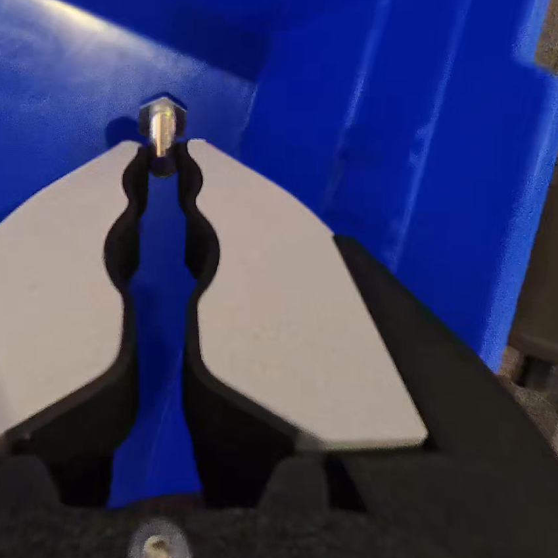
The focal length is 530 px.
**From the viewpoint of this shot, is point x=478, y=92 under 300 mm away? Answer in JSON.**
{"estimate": true}

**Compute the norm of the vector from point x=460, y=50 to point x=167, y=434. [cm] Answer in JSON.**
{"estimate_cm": 15.2}

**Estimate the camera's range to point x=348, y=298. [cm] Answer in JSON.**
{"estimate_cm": 8.8}

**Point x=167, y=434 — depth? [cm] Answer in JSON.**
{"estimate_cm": 19.5}

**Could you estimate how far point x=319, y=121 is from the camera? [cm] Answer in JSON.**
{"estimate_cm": 15.9}

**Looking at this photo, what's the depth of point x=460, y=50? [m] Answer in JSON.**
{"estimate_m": 0.130}

